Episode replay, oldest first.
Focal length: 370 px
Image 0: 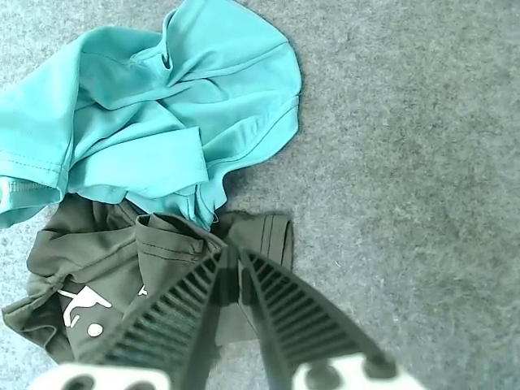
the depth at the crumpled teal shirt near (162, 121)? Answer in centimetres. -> 30 cm
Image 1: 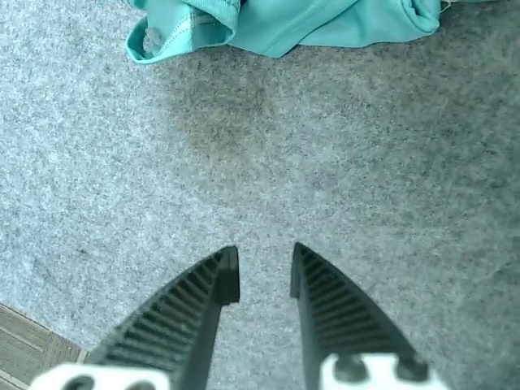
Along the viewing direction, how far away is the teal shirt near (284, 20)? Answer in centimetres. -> 22 cm
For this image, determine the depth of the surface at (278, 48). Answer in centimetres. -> 24 cm
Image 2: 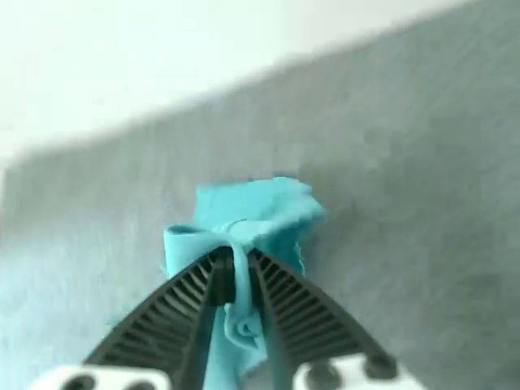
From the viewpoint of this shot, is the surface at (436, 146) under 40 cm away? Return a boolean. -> true
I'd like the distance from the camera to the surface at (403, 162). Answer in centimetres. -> 30 cm
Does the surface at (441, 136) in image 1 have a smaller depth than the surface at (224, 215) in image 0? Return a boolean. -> true
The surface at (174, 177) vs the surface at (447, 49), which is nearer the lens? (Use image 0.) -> the surface at (174, 177)
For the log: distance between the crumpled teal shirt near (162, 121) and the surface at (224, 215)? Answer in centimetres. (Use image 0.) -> 9 cm
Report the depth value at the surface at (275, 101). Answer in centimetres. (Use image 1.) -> 26 cm
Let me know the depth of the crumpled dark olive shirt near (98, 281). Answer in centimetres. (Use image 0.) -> 27 cm
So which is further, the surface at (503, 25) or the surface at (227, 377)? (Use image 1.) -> the surface at (227, 377)
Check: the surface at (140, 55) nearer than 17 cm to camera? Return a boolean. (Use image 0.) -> false
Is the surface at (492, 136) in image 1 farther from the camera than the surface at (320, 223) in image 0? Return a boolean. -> false
